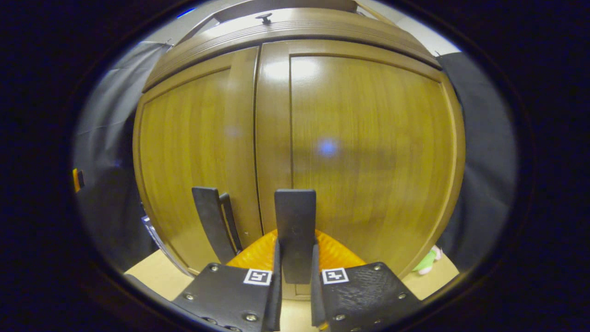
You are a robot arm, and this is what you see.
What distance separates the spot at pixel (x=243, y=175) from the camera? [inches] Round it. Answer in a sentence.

In this image, the depth of the spot at pixel (x=243, y=175) is roughly 5 inches.

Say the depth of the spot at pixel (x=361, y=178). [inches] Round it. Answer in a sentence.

From the lens, the spot at pixel (x=361, y=178) is about 5 inches away.

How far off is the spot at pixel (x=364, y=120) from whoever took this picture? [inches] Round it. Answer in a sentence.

The estimated depth of the spot at pixel (x=364, y=120) from the camera is 5 inches.

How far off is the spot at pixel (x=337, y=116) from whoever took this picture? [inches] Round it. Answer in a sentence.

The spot at pixel (x=337, y=116) sits 5 inches from the camera.

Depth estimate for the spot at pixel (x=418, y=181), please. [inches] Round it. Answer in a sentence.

The spot at pixel (x=418, y=181) is at a depth of 5 inches.

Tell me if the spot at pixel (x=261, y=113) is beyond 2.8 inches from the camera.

yep

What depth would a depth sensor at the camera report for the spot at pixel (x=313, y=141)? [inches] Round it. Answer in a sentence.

The z-distance from the camera to the spot at pixel (x=313, y=141) is 5 inches.

